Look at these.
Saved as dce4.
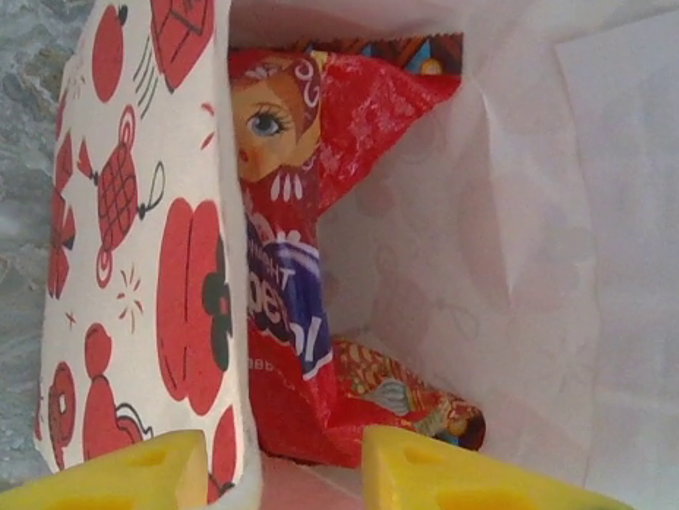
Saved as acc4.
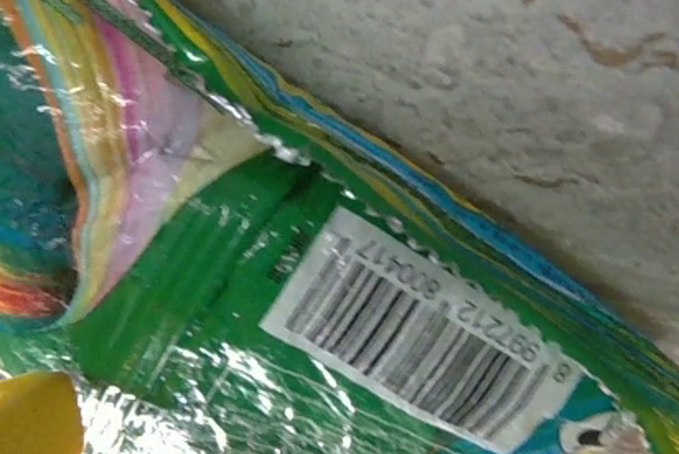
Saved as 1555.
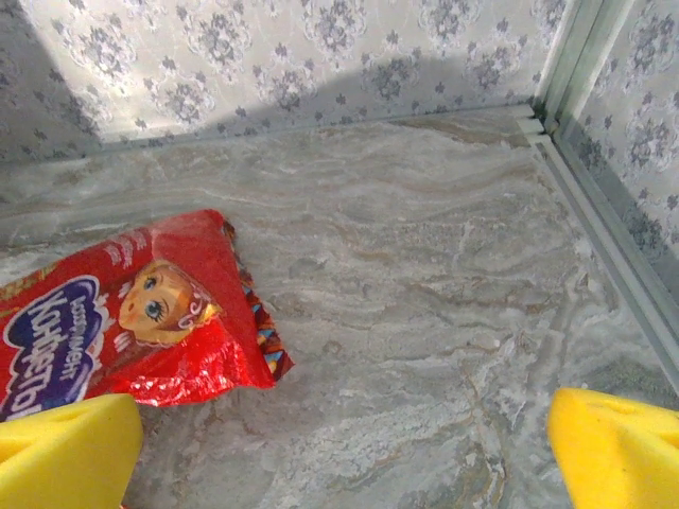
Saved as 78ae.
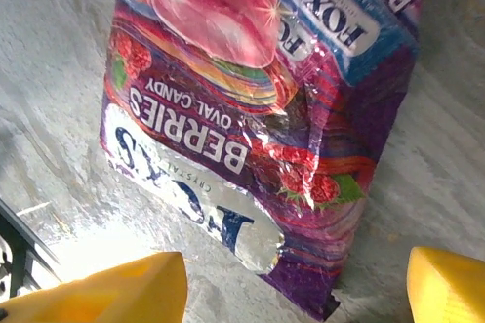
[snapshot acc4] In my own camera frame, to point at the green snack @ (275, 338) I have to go up.
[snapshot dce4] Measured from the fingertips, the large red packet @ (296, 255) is 4 in away.
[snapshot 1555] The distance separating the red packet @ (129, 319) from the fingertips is 7 in.
